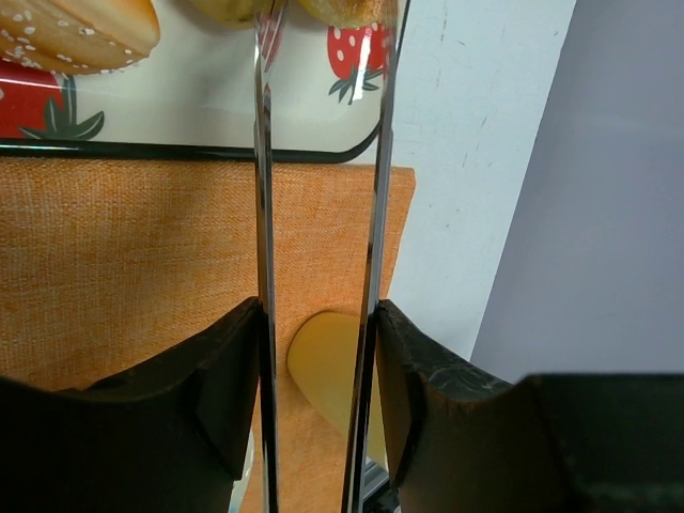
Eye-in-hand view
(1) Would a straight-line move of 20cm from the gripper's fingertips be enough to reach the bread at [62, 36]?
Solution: Yes
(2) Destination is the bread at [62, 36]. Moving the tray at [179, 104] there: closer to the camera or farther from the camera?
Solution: Closer
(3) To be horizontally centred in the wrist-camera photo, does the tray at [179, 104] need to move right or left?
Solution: Right
